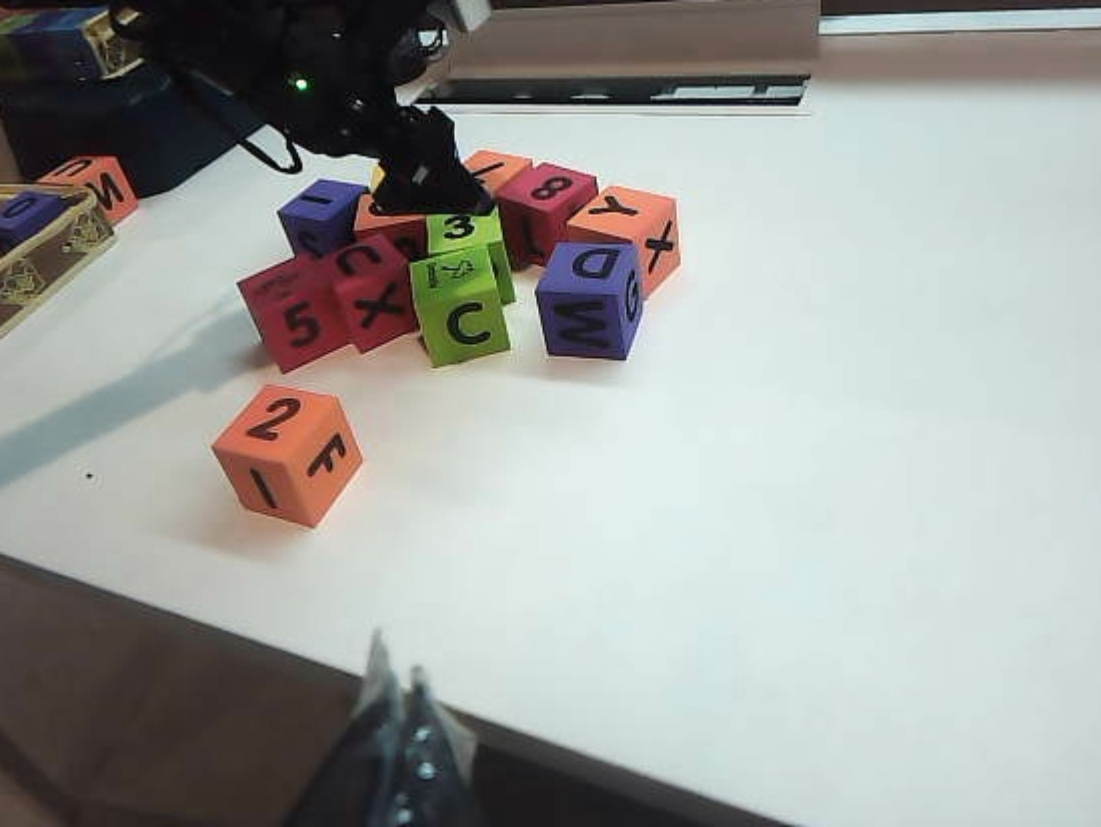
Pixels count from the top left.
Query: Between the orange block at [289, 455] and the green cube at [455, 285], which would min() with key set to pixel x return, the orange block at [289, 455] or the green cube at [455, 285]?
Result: The orange block
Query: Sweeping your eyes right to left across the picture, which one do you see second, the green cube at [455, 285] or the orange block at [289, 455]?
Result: The orange block
